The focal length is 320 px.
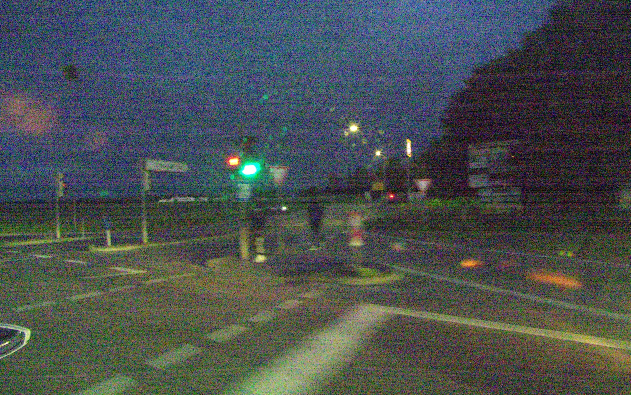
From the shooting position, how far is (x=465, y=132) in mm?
24967

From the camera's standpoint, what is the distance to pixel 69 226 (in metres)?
25.8

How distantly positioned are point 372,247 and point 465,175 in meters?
16.2

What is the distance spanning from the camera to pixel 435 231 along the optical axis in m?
16.5

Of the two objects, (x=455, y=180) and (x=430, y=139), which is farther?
(x=430, y=139)

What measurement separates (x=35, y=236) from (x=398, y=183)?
45779 mm

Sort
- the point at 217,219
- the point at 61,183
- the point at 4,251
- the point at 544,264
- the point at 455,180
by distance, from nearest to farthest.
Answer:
1. the point at 544,264
2. the point at 4,251
3. the point at 61,183
4. the point at 455,180
5. the point at 217,219

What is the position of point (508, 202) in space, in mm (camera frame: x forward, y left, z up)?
(22072, -13155, 68)

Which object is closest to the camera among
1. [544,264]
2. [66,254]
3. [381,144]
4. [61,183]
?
[544,264]

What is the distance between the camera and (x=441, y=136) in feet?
83.6

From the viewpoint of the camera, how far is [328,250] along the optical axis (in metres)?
11.6

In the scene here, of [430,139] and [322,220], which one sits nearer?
[322,220]

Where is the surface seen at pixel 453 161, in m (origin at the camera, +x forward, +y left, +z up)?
(26.42, -11.27, 3.30)

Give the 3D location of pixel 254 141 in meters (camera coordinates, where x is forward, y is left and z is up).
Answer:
(9.35, 1.77, 1.73)

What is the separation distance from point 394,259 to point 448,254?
215cm

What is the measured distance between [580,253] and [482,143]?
15.0 metres

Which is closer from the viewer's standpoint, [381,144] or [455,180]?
[455,180]

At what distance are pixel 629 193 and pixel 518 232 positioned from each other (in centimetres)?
696

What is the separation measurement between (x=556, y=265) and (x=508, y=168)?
630 inches

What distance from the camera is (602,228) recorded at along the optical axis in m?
15.2

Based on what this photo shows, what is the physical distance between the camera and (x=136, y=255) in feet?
38.1

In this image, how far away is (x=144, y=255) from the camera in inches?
452

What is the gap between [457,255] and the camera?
993 centimetres
